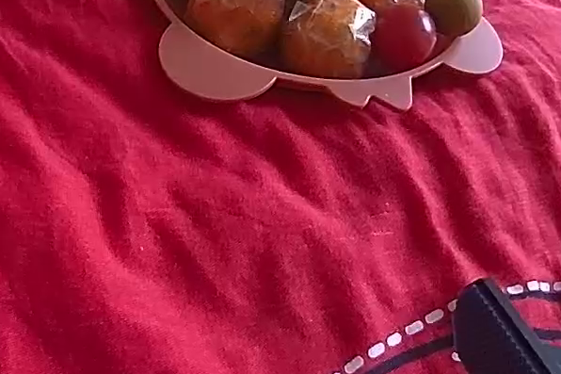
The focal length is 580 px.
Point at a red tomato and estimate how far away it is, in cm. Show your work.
Pixel: (404, 40)
Endpoints: (391, 7), (415, 67)
Span in the image = √((415 - 391)² + (67 - 7)²) = 65 px
Physical span ≈ 2.7 cm
Distance from the camera = focal length × physical span / span in the image = 580 × 2.7 / 65 = 24.1 cm
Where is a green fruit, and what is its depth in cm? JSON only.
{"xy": [456, 6], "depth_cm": 23.4}
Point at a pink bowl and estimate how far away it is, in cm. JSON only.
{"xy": [205, 70], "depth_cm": 21.9}
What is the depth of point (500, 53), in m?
0.25
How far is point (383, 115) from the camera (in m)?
0.23
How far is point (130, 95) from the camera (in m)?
0.22
